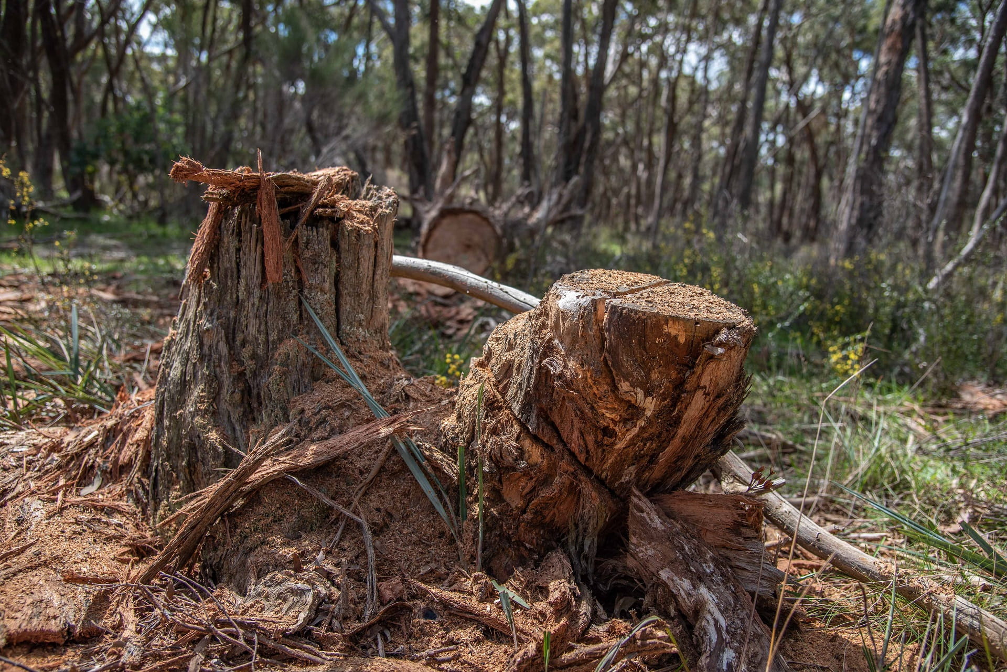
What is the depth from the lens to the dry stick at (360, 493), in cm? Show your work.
Opposite edges: (391, 439), (328, 547)
True size across the view ≈ 38.4 cm
Size in the image = sqrt((391 - 328)^2 + (547 - 439)^2) = 125 px
Focal length ≈ 620 px
Depth = focal length * true size / size in the image = 620 * 38.4 / 125 = 190.5 cm
